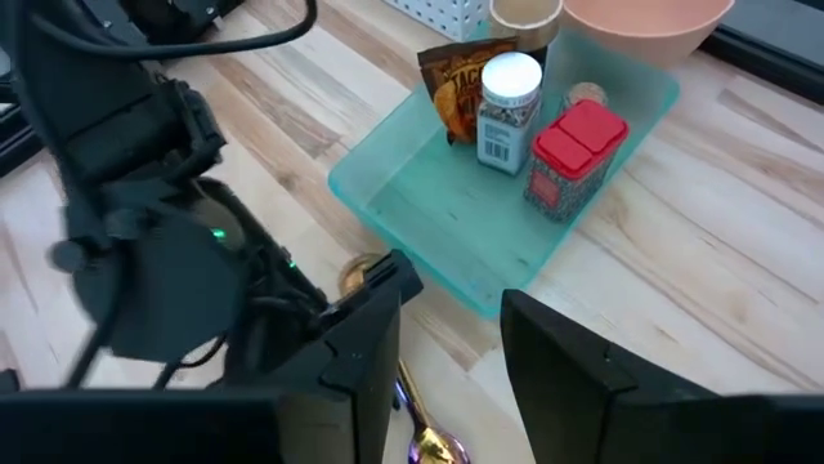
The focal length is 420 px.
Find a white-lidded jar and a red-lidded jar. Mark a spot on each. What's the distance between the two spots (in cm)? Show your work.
White-lidded jar: pixel (513, 72), depth ≈ 31.5 cm
Red-lidded jar: pixel (576, 143), depth ≈ 31.3 cm
Gap in the image plane ≈ 7.1 cm
Depth gap = 31.5 - 31.3 = 0.2 cm
Straight-line distance = sqrt(gap in the image plane^2 + depth gap^2) = sqrt(7.1^2 + 0.2^2) = 7.1 cm
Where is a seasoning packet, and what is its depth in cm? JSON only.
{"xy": [453, 62], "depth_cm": 33.1}
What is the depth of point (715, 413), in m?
0.041
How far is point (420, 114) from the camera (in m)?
0.402
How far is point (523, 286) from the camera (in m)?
0.360
